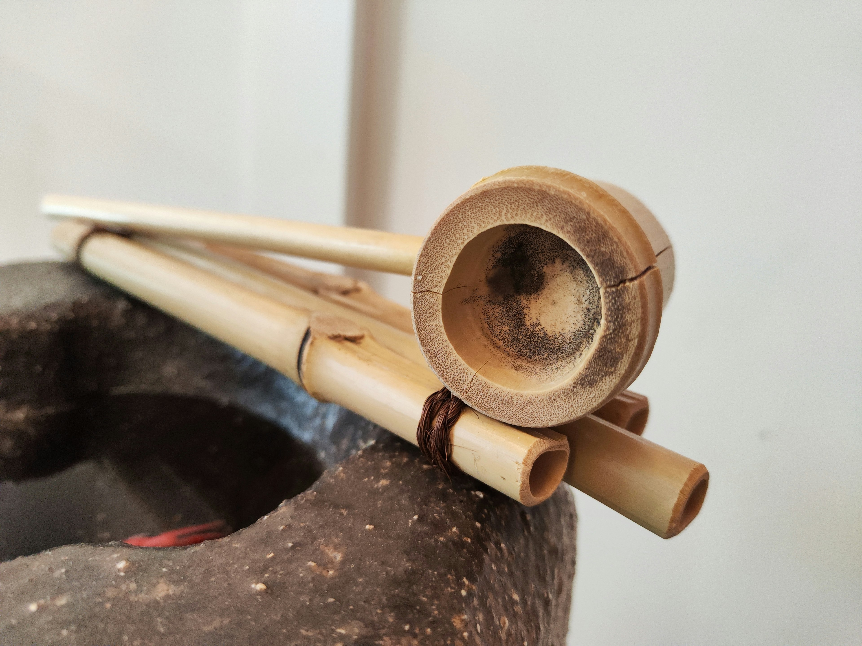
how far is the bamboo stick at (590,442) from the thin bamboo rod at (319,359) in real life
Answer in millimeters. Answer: around 79 millimeters
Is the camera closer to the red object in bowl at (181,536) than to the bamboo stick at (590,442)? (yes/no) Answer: no
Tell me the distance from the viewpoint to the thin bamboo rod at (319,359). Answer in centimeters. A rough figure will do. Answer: around 20 centimeters
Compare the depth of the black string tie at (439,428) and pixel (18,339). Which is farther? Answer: pixel (18,339)
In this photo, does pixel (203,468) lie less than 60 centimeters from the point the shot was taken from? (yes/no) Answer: yes
